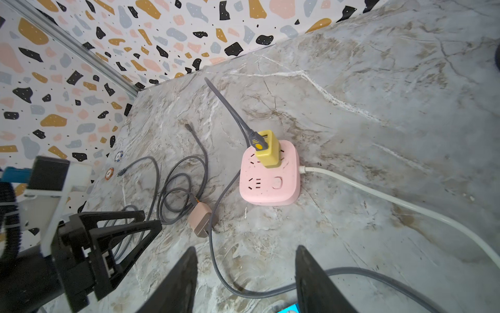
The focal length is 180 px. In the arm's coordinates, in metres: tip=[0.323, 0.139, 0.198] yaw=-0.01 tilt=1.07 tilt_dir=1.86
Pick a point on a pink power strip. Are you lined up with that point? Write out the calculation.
Pink power strip: pixel (268, 186)
Going straight down, the gripper lands at: (310, 262)
Gap right in the picture ≈ -0.041 m
Gap up in the picture ≈ 0.096 m
Picture right, in the arm's axes = (cos(yaw), sin(yaw)) = (cos(-0.01), sin(-0.01)) = (1.000, -0.010)
Picture up, in the arm's axes = (-sin(yaw), cos(yaw)) = (0.010, 1.000)
Move = gap right * picture right + gap up * picture up = -0.041 * (1.000, -0.010) + 0.096 * (0.010, 1.000) = (-0.040, 0.096) m
Target = tip + move = (0.323, 0.139) + (-0.040, 0.096) = (0.283, 0.235) m
Distance to move = sqrt((-0.040)^2 + 0.096^2) = 0.104 m
Lined up (within 0.02 m)? 0.104 >= 0.02, so no
